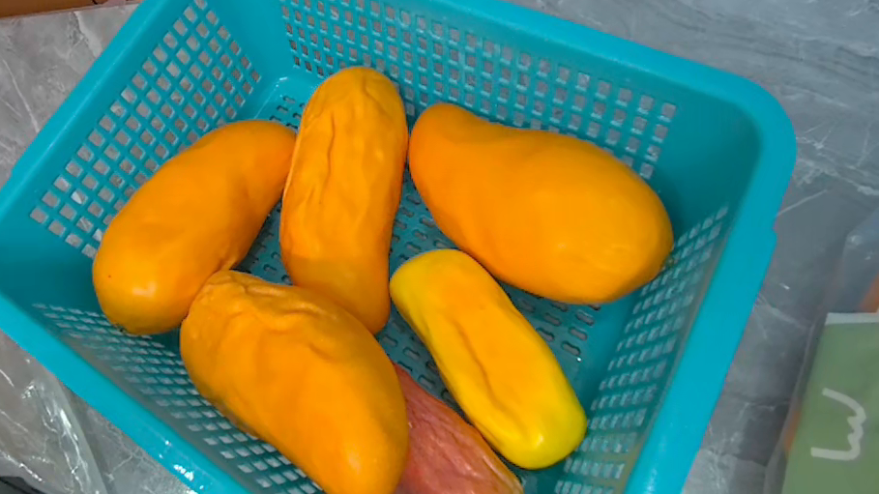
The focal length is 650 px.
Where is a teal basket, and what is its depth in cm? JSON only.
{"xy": [267, 12], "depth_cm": 44.0}
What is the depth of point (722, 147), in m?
0.301
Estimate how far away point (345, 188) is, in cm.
36.8
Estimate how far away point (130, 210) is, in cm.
38.2
